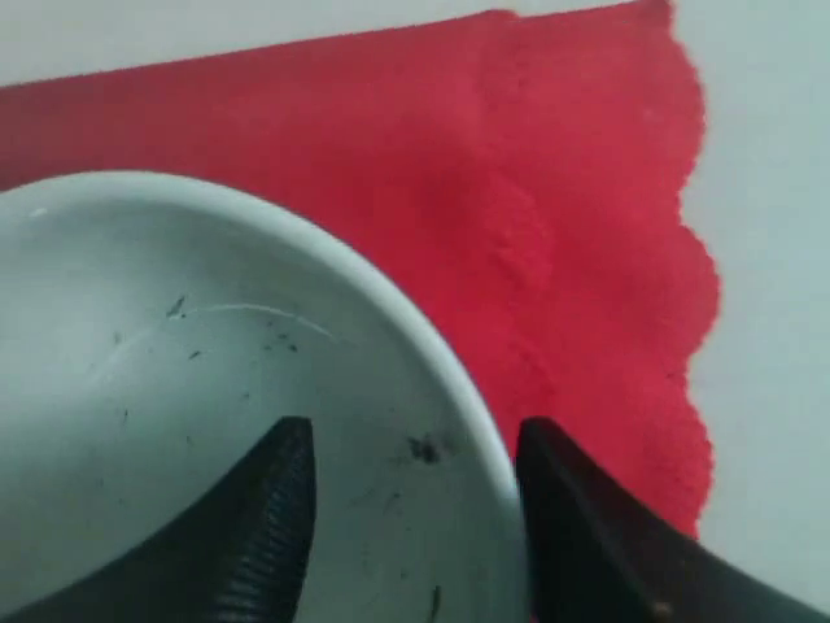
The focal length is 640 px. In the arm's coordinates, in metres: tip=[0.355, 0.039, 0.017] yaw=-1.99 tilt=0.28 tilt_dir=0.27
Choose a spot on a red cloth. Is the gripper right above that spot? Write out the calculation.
Red cloth: at (502, 156)
Spot straight below the gripper: (431, 434)
Offset right in the image ≈ 0.012 m
Offset up in the image ≈ 0.058 m
Image right, in the arm's axes = (cos(yaw), sin(yaw)) = (cos(-1.99), sin(-1.99)) = (-0.407, -0.913)
Image up, in the arm's axes = (-sin(yaw), cos(yaw)) = (0.913, -0.407)
Move = offset right * image right + offset up * image up = 0.012 * (-0.407, -0.913) + 0.058 * (0.913, -0.407) = (0.048, -0.035) m
Goal = tip + move = (0.355, 0.039) + (0.048, -0.035) = (0.403, 0.004) m
Length of the move = sqrt(0.048^2 + (-0.035)^2) = 0.059 m
Lined up (within 0.02 m)? 0.059 >= 0.02, so no
